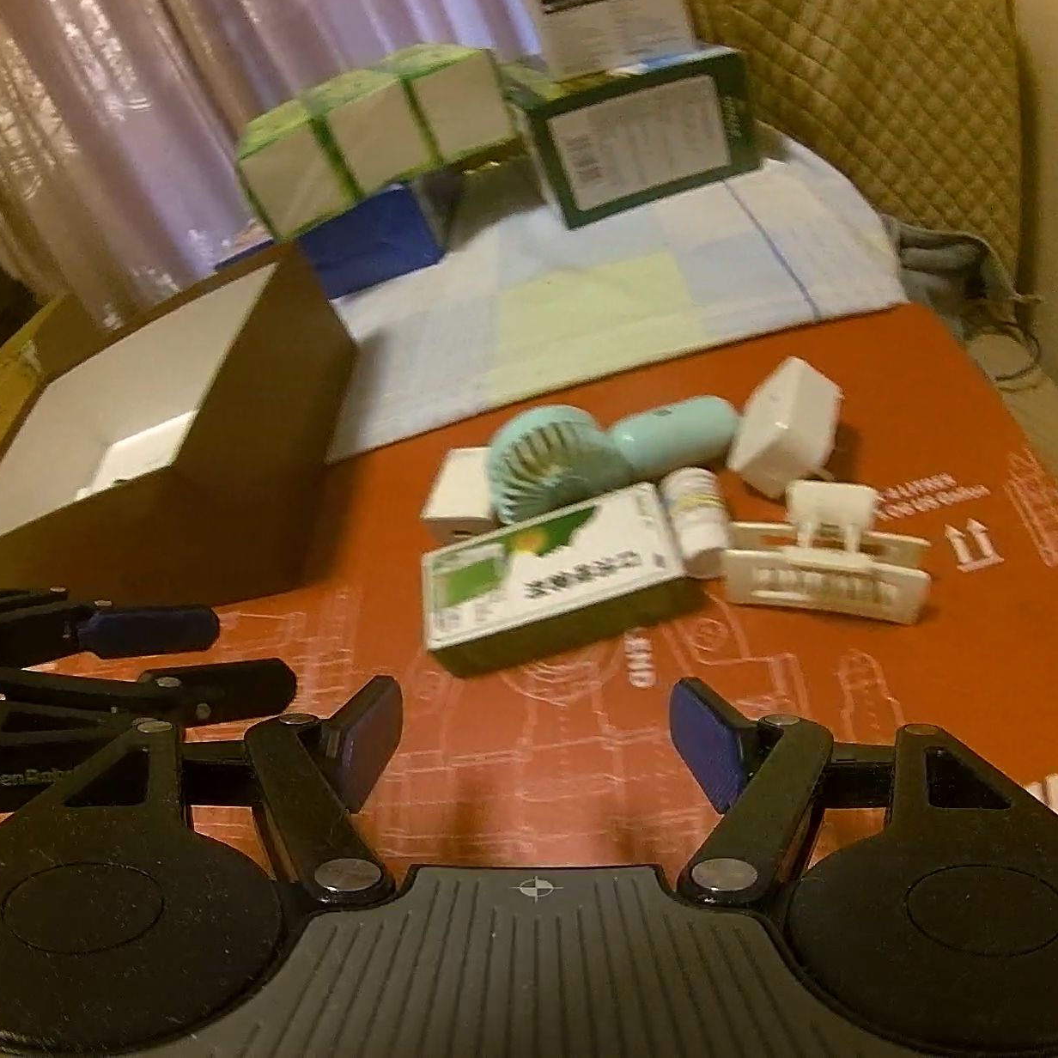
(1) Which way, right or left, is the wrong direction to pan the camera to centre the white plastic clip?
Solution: left
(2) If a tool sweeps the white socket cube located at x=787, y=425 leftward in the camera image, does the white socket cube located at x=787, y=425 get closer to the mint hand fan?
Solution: yes
